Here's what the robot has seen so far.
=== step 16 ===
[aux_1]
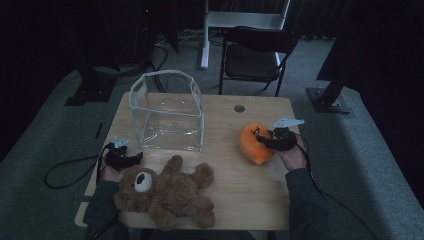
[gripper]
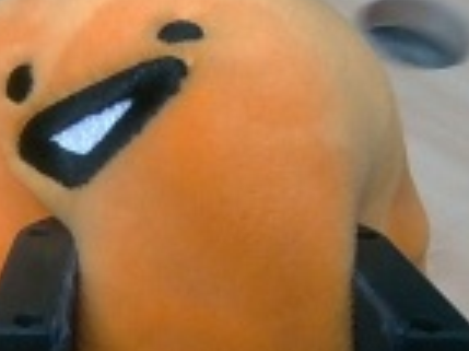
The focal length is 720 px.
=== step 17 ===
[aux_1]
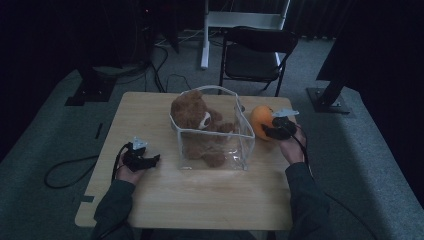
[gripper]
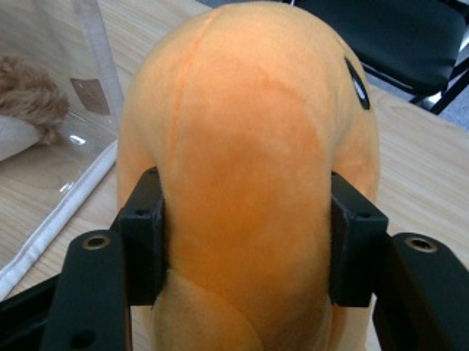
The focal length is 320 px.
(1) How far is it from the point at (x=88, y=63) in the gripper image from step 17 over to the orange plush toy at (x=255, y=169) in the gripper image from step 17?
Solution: 13.9 cm
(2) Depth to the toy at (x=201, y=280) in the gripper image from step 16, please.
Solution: 8.2 cm
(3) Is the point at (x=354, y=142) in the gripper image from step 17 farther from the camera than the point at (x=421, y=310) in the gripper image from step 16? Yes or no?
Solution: yes
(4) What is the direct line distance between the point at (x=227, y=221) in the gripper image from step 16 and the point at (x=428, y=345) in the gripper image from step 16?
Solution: 2.5 cm
